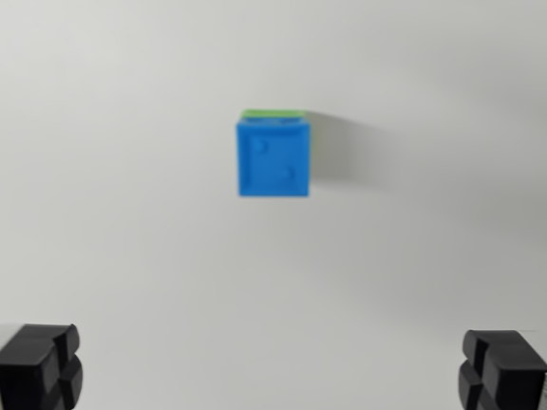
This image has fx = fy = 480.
how far away is the spot at pixel (258, 382) from the camera in this shot
(in centimetres) Answer in JSON.

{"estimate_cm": 51.2}

Who is nearer to the camera, the spot at pixel (196, 315) or the spot at pixel (255, 135)? Answer in JSON.

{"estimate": "spot at pixel (255, 135)"}

Measure how far the spot at pixel (356, 326) and the spot at pixel (266, 314) are from each other. (in centimetres) Answer in JSON.

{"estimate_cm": 9.4}

Need depth of the spot at pixel (143, 266) from the camera. (in centimetres) Answer in JSON.

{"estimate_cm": 48.0}

Straight-line distance, the spot at pixel (308, 249) to the spot at pixel (258, 382), in centimetres? Answer in JSON.

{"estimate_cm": 15.9}

At what distance from the camera does the spot at pixel (266, 314) appear, in centimetres? Answer in JSON.

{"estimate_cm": 49.1}

